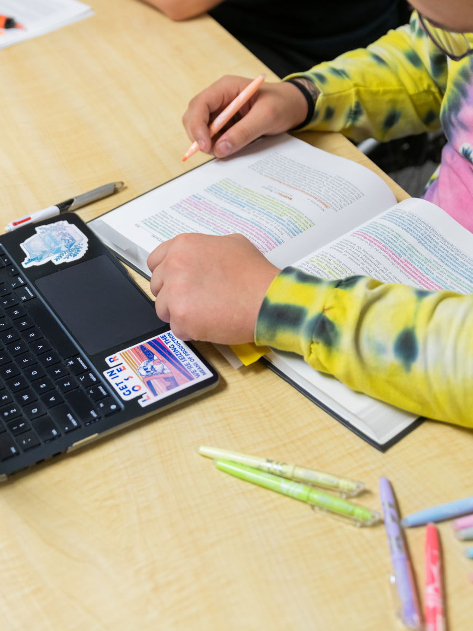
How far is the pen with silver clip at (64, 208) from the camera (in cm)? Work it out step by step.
Opposite edges: (5, 230), (123, 184)
Physical size across the view ≈ 14.4 cm
Apparent size = sqrt((123 - 5)^2 + (230 - 184)^2) = 127 px
Focal length ≈ 720 px
Distance = focal length * physical size / apparent size = 720 * 14.4 / 127 = 81.6 cm
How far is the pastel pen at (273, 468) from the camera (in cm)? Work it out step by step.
Opposite edges: (198, 449), (363, 491)
Physical size across the view ≈ 13.0 cm
Apparent size = sqrt((363 - 198)^2 + (491 - 449)^2) = 170 px
Distance = focal length * physical size / apparent size = 720 * 13.0 / 170 = 55.1 cm
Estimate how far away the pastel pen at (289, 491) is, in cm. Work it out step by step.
Opposite edges: (218, 460), (378, 522)
Physical size across the view ≈ 12.8 cm
Apparent size = sqrt((378 - 218)^2 + (522 - 460)^2) = 172 px
Distance = focal length * physical size / apparent size = 720 * 12.8 / 172 = 53.6 cm
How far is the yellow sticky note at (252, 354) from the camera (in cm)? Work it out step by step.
Opposite edges: (232, 351), (271, 351)
Physical size across the view ≈ 3.4 cm
Apparent size = 271 - 232 = 39 px
Distance = focal length * physical size / apparent size = 720 * 3.4 / 39 = 62.8 cm
